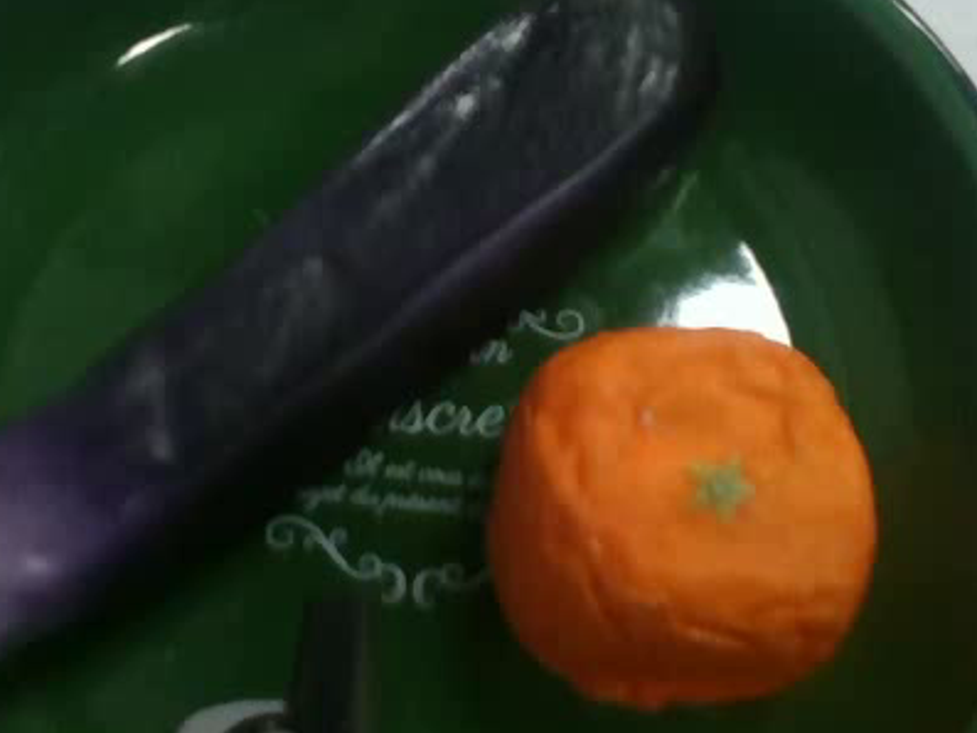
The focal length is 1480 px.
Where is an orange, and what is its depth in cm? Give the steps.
Pixel: (682, 520)
Edges: (490, 517), (874, 517)
Size in pixels = 874 - 490 = 384 px
True size ≈ 5.9 cm
Distance = focal length × true size / size in pixels = 1480 × 5.9 / 384 = 22.7 cm
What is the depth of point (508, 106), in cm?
25.4
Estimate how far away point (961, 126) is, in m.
0.254
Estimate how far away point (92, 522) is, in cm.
22.9
